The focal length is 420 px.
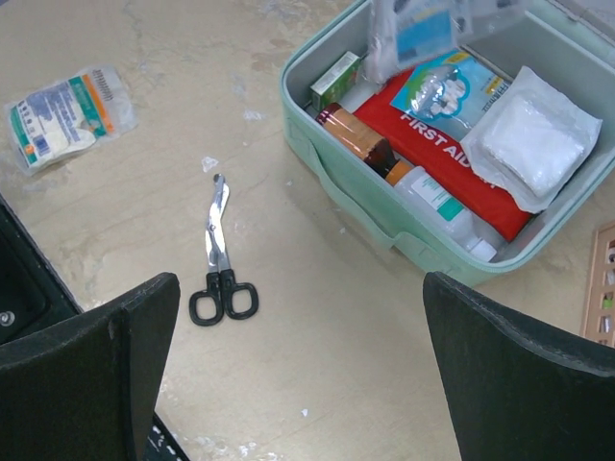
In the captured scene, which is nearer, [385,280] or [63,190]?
[385,280]

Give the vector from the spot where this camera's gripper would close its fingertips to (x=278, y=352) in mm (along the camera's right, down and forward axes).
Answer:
(-23, 91, 218)

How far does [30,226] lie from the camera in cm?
40.9

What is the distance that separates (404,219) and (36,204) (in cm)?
36.0

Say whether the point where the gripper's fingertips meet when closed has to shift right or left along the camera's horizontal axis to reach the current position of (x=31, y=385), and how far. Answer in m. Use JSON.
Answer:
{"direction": "left", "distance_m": 0.044}

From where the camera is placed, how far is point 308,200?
410 mm

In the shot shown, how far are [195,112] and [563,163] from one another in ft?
1.172

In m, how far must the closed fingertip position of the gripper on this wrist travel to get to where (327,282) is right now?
0.238

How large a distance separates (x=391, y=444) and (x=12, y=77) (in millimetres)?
547

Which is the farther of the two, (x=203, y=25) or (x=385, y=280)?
(x=203, y=25)

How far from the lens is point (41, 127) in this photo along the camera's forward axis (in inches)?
16.79

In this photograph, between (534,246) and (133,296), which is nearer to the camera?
(133,296)

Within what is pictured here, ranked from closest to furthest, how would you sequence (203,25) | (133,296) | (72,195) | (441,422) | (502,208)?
(133,296) < (441,422) < (502,208) < (72,195) < (203,25)

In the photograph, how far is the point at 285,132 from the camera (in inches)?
15.86

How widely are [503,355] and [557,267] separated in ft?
1.145

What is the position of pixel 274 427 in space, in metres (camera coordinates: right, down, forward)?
(-0.028, 0.167, 0.348)

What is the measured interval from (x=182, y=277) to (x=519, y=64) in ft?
1.276

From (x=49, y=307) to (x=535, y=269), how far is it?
450mm

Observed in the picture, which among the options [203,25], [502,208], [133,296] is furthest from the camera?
[203,25]

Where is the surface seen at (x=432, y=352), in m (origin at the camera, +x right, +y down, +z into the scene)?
(0.110, 0.107, 0.363)

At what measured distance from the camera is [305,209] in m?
0.407

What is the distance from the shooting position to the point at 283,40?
1.539 ft

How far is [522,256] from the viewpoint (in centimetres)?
30.5

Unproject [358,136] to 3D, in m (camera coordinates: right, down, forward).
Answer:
(0.045, -0.083, 0.371)

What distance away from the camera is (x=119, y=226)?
407mm

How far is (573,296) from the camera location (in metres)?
0.376

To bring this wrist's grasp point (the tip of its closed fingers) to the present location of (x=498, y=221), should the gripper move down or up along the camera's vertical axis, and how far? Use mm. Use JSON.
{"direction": "up", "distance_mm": 26}
